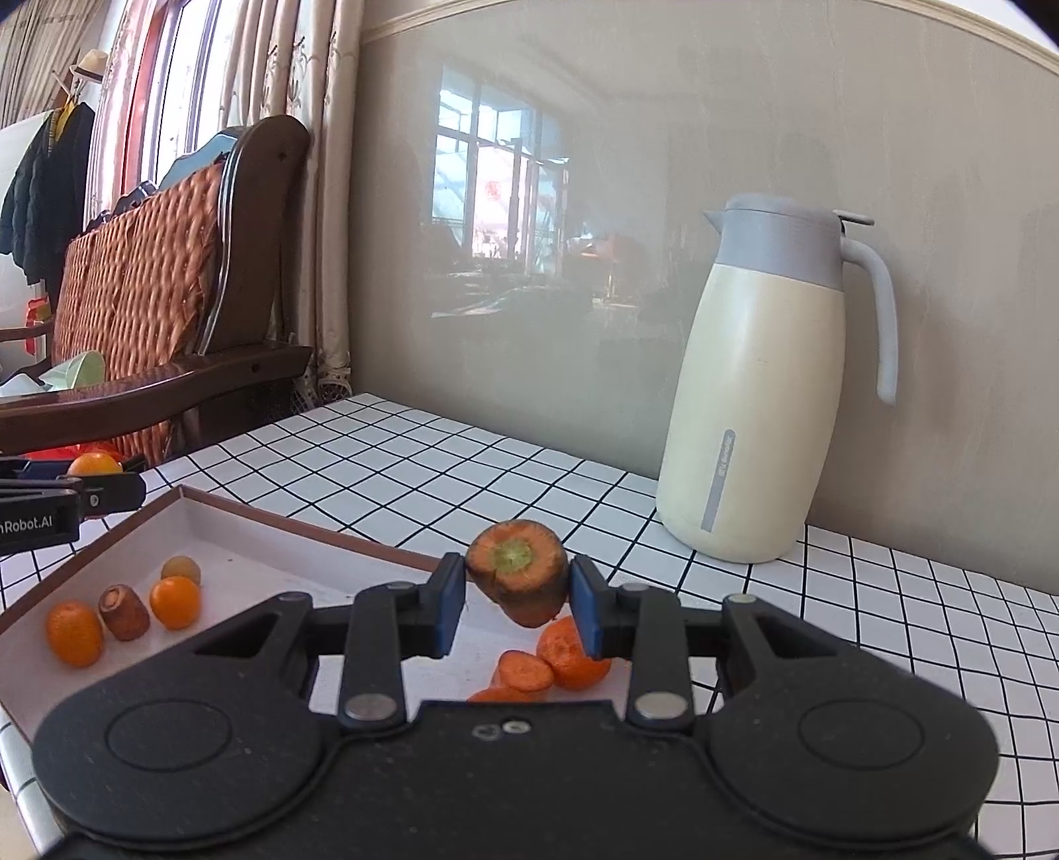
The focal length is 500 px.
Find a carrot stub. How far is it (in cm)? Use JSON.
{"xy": [517, 571], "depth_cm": 13.6}
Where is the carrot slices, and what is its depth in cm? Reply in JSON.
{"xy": [525, 669], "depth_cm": 21.7}
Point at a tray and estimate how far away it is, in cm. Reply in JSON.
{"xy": [278, 522], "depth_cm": 28.1}
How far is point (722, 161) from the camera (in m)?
0.38
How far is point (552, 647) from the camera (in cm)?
22.9
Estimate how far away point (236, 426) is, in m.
0.58
